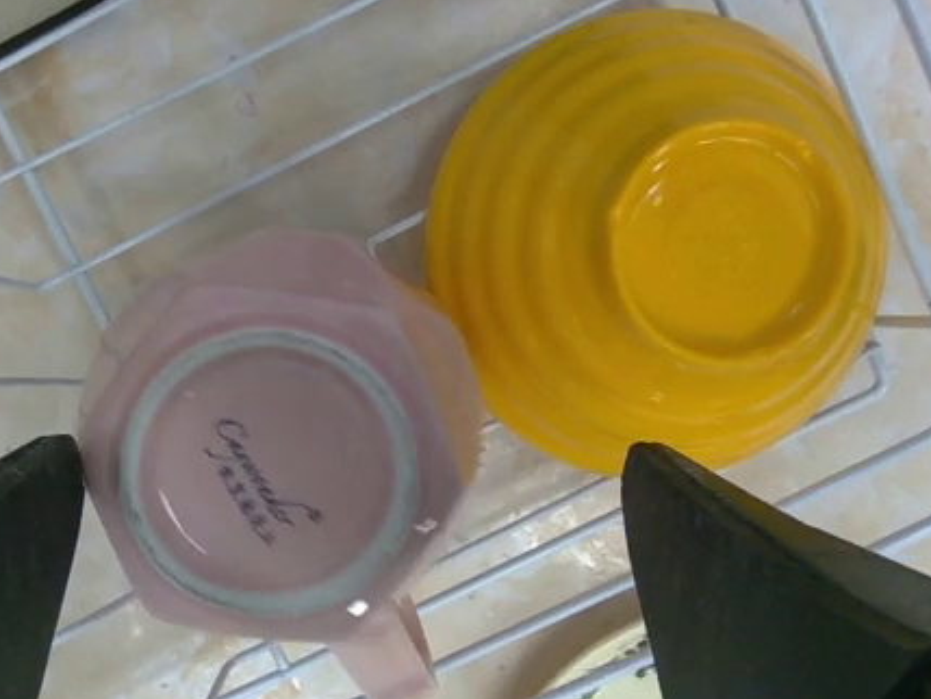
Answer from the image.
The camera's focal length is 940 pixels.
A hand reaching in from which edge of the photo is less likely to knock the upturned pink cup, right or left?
right
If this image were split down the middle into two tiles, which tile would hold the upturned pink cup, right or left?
left
